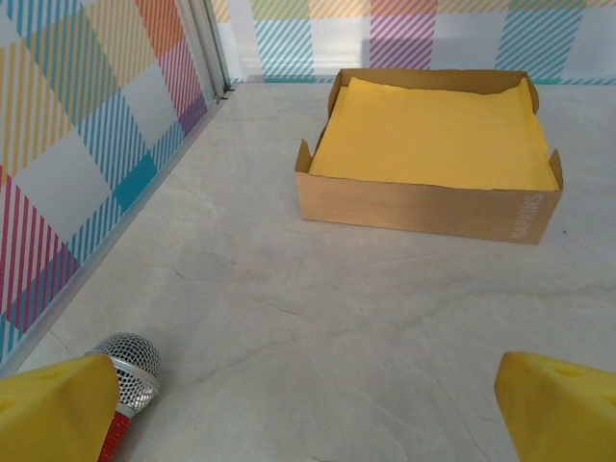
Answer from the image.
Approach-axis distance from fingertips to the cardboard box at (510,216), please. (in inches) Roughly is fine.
around 8in

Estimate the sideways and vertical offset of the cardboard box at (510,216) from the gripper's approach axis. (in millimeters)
right: 163mm; down: 46mm

